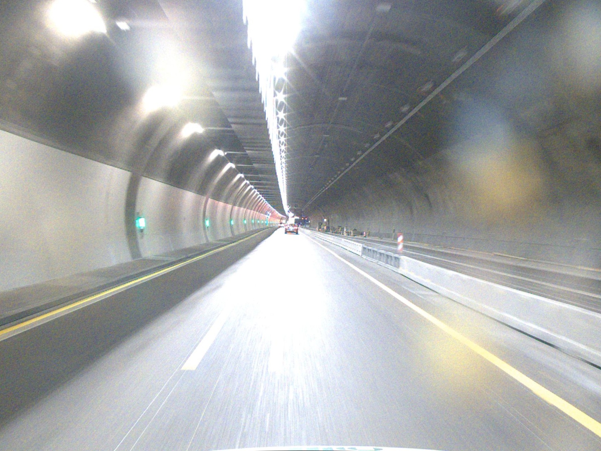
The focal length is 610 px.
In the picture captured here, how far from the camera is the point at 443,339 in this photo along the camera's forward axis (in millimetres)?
8025

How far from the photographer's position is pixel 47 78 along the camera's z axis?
12.5m

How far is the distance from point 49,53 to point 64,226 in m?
5.03

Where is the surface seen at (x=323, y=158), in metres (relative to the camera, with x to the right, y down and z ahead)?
(2.46, -6.71, 63.11)

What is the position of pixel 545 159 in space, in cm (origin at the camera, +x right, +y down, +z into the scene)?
(982, -250, 2423)

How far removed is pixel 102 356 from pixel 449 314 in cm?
593

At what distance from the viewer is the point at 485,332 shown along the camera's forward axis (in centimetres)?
863

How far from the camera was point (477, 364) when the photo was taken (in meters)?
6.61

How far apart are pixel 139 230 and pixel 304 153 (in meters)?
38.2

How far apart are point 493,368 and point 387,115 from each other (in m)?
30.2

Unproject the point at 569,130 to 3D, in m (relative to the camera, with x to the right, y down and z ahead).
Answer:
(9.41, -3.16, 21.14)

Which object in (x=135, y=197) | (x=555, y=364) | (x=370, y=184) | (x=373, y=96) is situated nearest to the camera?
(x=555, y=364)

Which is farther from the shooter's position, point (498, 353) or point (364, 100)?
point (364, 100)

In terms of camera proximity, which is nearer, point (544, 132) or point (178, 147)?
point (544, 132)

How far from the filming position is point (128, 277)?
1604cm

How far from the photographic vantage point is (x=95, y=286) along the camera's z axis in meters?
13.3

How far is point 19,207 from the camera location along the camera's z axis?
13.0m

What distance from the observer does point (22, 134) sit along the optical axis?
12502mm

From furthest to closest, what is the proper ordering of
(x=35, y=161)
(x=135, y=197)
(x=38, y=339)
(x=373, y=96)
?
(x=373, y=96), (x=135, y=197), (x=35, y=161), (x=38, y=339)

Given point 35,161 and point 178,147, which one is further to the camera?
point 178,147

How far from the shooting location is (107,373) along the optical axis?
604 cm

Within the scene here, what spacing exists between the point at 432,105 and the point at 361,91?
3.98m

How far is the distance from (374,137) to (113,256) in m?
26.1
